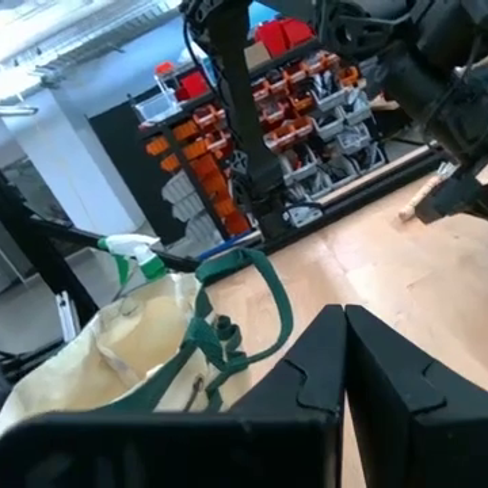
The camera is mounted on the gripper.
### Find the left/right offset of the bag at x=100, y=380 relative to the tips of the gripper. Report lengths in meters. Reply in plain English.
Seen from the wrist camera, the bag at x=100, y=380 is offset from the fingertips by 0.171 m left.

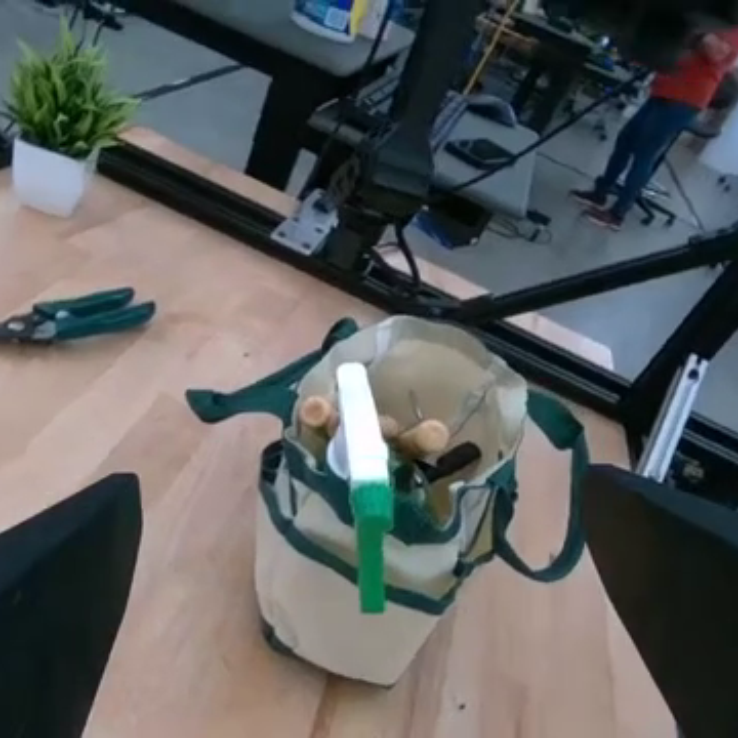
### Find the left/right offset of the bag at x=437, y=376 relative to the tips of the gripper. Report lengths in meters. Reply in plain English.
Seen from the wrist camera, the bag at x=437, y=376 is offset from the fingertips by 0.085 m right.

